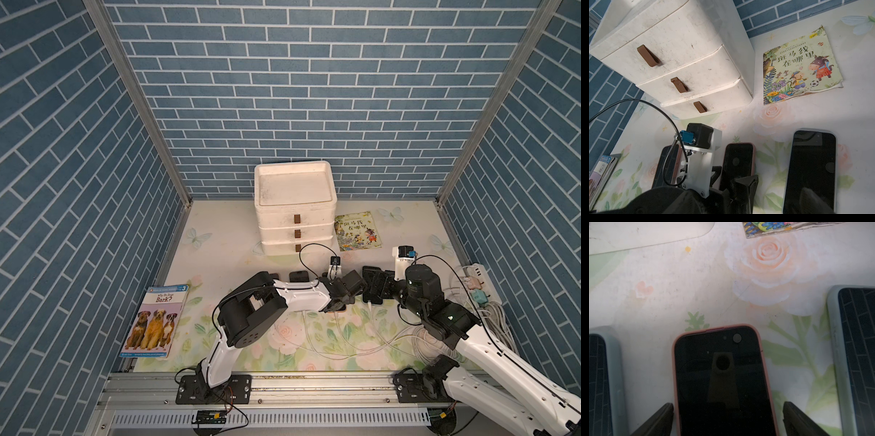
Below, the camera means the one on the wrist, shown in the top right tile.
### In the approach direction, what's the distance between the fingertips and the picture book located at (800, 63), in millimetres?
319

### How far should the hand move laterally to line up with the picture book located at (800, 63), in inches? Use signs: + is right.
5.7

